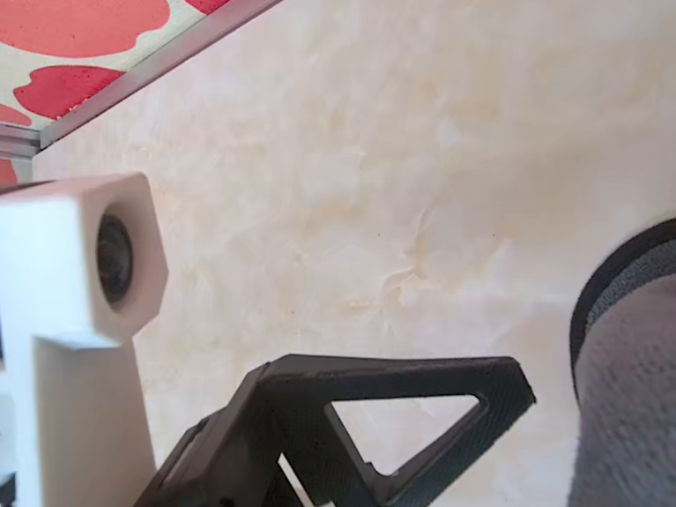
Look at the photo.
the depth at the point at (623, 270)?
Approximately 9.2 inches.

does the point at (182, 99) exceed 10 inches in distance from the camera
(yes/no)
Yes.

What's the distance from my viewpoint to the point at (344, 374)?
5.8 inches, roughly.

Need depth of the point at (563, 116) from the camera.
That's 10.3 inches.

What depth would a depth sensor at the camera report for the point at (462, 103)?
Estimated at 11.7 inches.

